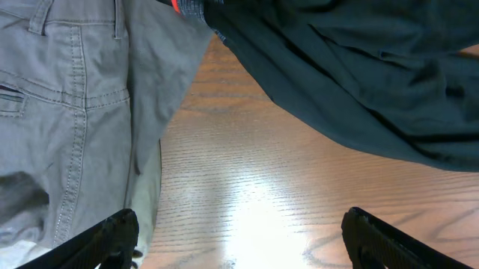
**Question:** How far is the black cloth at (353, 60) beyond where the jaws currently end, along the gripper axis? [millimeters] Leave out the unit.
**Answer:** 227

**Question:** hmm, the black cloth at (353, 60)... left of my hand or right?
**Answer:** right

